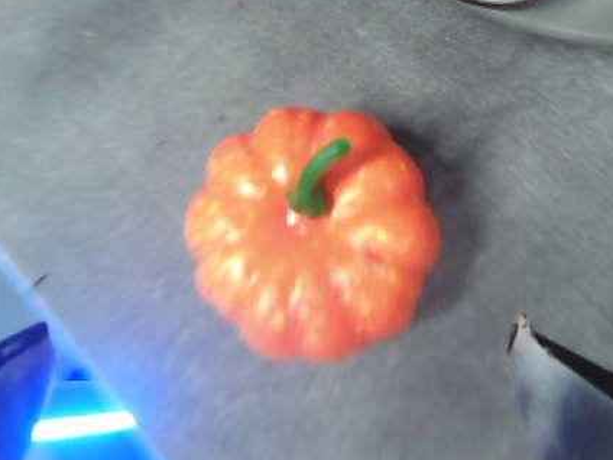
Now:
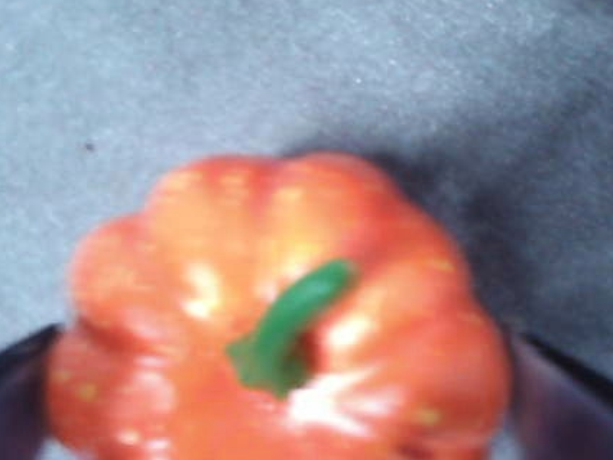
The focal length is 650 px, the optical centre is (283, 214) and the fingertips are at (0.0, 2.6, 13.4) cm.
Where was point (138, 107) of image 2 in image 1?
[254, 96]
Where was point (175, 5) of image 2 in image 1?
[283, 36]
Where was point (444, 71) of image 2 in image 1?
[443, 81]
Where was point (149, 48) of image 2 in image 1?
[264, 61]
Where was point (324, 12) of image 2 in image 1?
[373, 43]
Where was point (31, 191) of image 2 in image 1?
[183, 144]
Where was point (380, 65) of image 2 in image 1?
[404, 76]
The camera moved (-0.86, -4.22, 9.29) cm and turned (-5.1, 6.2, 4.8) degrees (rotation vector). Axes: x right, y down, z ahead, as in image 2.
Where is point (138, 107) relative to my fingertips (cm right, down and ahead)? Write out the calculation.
Match in image 1: (254, 96)
Lens distortion: small
Without the rotation = (254, 96) rotated by (5.1, -6.2, -4.8) degrees = (169, 39)
Shift in y = 39 - 107 = -68 px
Pixels from centre = 39 - 214 = -175 px
Depth = (focal length × move down - pixels from centre × move ahead) / shift = (650 × (-4.22) - (-175) × 9.29) / (-68) = (-2743 - (-1625.75)) / (-68) = -1117.25 / (-68) = 16.4 cm
Right of the camera = (x - centre x) × depth / focal length = (138 - 283) × 16.4 / 650 = -3.7 cm
Down from the camera = (y - centre y) × depth / focal length = (107 - 214) × 16.4 / 650 = -2.7 cm
Offset = (right, down, depth) - fingertips = (-3.7, -2.7, 16.4) - (0.0, 2.6, 13.4) = (-3.7, -5.3, 3.0) cm
If I closed now, would that point be between the fingertips? no
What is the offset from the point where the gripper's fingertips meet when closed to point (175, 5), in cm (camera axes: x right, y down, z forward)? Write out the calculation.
Match in image 1: (283, 36)
Lens distortion: small
Without the rotation = (283, 36) rotated by (5.1, -6.2, -4.8) degrees = (193, -26)
Shift in y = -26 - 5 = -31 px
Pixels from centre = -26 - 214 = -240 px
Depth = (focal length × move down - pixels from centre × move ahead) / shift = (650 × (-4.22) - (-240) × 9.29) / (-31) = (-2743 - (-2229.6)) / (-31) = -513.4 / (-31) = 16.6 cm
Right of the camera = (x - centre x) × depth / focal length = (175 - 283) × 16.6 / 650 = -2.8 cm
Down from the camera = (y - centre y) × depth / focal length = (5 - 214) × 16.6 / 650 = -5.3 cm
Offset = (right, down, depth) - fingertips = (-2.8, -5.3, 16.6) - (0.0, 2.6, 13.4) = (-2.8, -7.9, 3.2) cm
If I closed now, would that point be between the fingertips? no
